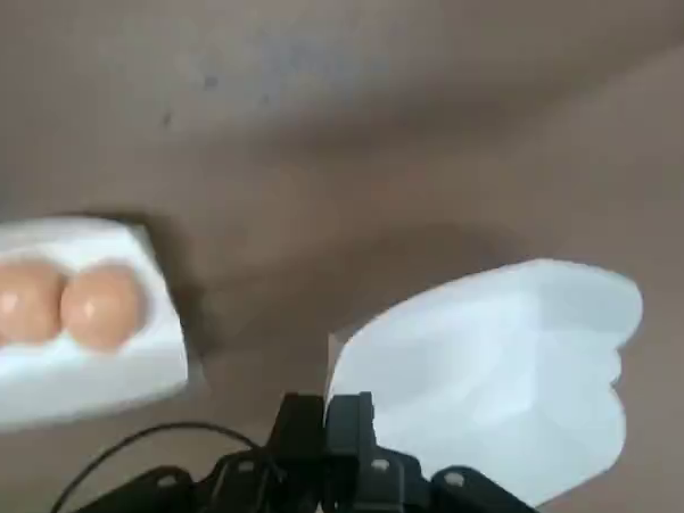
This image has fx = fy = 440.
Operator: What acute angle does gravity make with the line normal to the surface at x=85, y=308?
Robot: 20 deg
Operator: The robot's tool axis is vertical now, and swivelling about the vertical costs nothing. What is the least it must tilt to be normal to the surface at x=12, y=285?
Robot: 32 deg
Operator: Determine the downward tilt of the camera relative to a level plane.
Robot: 69 deg
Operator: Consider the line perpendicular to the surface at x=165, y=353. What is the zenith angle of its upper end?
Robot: 23 deg
